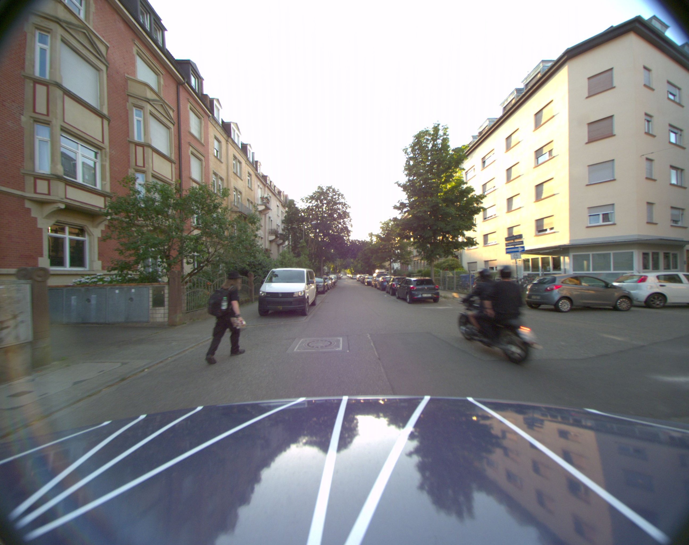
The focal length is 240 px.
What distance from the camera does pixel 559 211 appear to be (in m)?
17.5

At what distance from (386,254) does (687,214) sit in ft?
73.8

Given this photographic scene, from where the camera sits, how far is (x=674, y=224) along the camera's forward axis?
1675cm

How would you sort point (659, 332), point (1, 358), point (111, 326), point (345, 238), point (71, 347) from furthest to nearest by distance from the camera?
point (345, 238) → point (111, 326) → point (659, 332) → point (71, 347) → point (1, 358)

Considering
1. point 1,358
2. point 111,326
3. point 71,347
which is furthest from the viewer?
point 111,326

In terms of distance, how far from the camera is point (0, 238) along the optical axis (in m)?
8.02

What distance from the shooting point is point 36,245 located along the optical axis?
898cm

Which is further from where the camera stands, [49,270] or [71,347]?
[49,270]

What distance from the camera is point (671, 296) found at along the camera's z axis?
32.0 ft

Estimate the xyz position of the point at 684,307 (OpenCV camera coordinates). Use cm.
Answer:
(1506, 142, 1076)

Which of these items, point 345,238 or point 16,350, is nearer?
point 16,350

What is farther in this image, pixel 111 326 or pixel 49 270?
pixel 49 270

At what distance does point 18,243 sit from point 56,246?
4.73 metres

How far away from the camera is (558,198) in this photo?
1749cm

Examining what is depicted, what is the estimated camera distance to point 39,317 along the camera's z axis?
4.18 m

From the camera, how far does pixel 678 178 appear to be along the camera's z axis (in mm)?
16868

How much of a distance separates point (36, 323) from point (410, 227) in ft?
47.7

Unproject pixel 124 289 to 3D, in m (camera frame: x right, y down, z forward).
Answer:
(-6.93, 0.45, 7.55)

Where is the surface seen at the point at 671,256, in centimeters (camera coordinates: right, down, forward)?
(2195, -124, 1634)

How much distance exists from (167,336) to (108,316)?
2.33 metres

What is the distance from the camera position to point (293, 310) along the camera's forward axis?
29.5ft

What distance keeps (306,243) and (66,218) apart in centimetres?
2334

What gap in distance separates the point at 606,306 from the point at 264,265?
18808 mm
